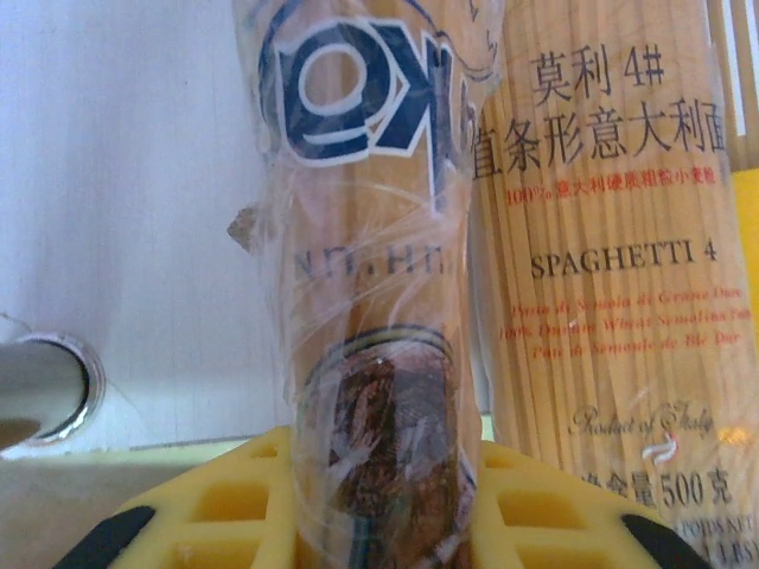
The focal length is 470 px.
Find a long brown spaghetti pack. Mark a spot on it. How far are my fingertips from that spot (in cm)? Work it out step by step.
Where the fingertips would meet: pixel (384, 429), depth ≈ 9.5 cm
Long brown spaghetti pack: pixel (612, 295), depth ≈ 11.9 cm
Ahead = object depth - fingertip depth = 11.9 - 9.5 = 2.4 cm
Right of the fingertips ≈ 5.9 cm
Down from the fingertips ≈ -2.7 cm
Distance = √(ahead² + right² + down²) = √(2.4² + 5.9² + (-2.7)²) = 6.9 cm
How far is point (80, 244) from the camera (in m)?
0.134
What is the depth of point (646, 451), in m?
0.113
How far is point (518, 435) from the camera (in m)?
0.125
